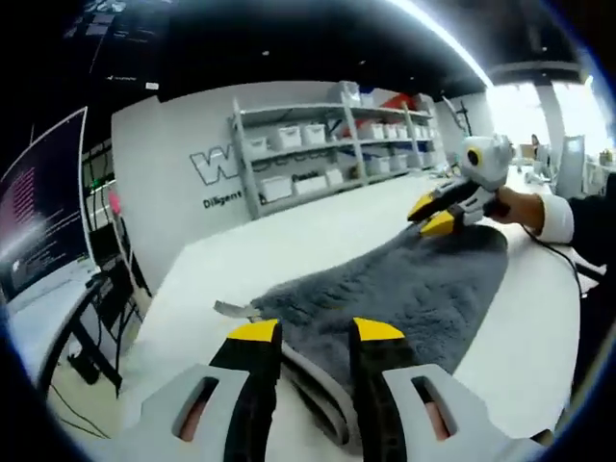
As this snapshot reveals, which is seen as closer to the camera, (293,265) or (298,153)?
(293,265)

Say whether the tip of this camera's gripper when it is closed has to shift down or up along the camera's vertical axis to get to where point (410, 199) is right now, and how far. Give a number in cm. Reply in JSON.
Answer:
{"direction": "up", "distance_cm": 16.6}

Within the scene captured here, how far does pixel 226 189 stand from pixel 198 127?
980 millimetres

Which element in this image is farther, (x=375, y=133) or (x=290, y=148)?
(x=375, y=133)

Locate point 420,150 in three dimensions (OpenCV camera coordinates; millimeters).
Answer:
(2461, -1810, 3906)

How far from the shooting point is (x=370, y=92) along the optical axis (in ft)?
11.172

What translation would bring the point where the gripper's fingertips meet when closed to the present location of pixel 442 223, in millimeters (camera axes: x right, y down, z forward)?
(172, -59, 102)

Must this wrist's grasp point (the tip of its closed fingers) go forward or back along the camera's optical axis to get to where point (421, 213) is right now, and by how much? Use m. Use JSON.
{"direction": "forward", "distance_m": 0.141}

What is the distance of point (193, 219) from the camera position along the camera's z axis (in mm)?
2343

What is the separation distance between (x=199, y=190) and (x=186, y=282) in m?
2.323

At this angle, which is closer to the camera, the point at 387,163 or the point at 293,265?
the point at 293,265

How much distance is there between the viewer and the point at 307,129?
2.220 m

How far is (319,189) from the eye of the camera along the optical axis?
2716mm

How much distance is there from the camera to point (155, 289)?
81.51 inches

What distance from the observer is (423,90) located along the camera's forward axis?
3.659 m

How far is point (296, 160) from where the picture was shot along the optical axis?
2884 mm

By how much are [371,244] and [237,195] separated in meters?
2.504

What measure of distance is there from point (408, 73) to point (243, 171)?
3712 mm

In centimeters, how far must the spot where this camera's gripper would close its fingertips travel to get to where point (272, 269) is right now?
29.1

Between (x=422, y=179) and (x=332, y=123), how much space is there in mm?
2411

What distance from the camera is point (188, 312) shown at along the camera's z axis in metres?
0.288

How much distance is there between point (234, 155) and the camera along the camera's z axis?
2495 mm

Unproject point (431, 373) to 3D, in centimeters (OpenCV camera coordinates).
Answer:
(4.9, 5.8, 5.6)

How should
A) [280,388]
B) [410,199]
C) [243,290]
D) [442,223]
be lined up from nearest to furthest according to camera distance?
[280,388] → [442,223] → [243,290] → [410,199]

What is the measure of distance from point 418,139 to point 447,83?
2.136m

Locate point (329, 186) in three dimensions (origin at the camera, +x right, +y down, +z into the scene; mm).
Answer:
(250, -610, 2765)

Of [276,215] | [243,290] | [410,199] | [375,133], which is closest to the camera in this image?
[243,290]
